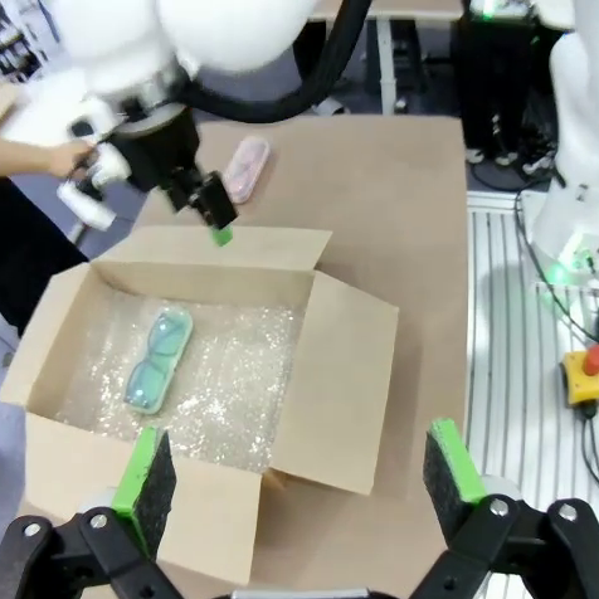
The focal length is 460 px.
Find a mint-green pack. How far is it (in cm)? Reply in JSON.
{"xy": [157, 360], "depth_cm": 61.7}
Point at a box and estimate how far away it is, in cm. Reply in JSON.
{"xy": [344, 379], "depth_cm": 49.8}
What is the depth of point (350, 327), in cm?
53.2
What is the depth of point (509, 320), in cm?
73.6
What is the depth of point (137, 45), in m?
0.304
